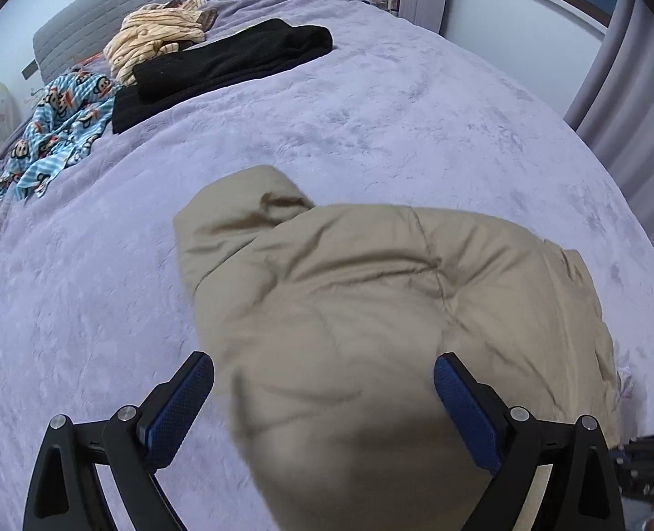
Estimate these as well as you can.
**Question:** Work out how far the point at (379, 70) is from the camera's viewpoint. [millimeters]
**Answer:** I'd estimate 415 millimeters.

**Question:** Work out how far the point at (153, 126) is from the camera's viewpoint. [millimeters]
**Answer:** I'd estimate 362 millimeters.

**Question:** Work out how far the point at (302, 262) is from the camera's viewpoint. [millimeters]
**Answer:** I'd estimate 203 millimeters.

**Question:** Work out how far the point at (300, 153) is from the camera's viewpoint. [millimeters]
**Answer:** I'd estimate 311 millimeters.

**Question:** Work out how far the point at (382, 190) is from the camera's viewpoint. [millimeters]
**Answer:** I'd estimate 279 millimeters.

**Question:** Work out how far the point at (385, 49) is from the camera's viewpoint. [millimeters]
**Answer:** I'd estimate 464 millimeters.

